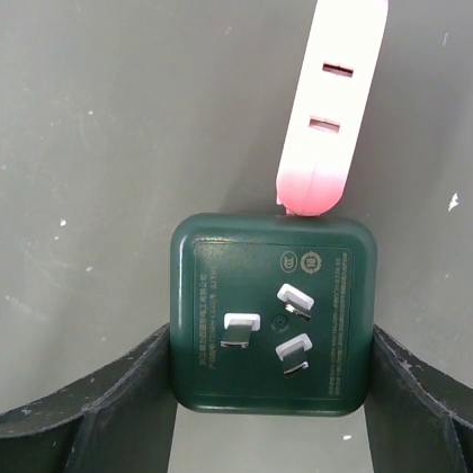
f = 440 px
Q: Which side edge, right or left, could the pink socket strip reach with the shorter sideways trip?
A: right
Q: Seen from the camera, in which direction would pushing the green socket block at pixel <232, 261> sideways first bring it nearer to the pink socket strip: left or right?
A: right
Q: If a banner gradually covered the image from the top down, which of the green socket block at pixel <232, 261> or the pink socket strip would be hidden first?
A: the pink socket strip
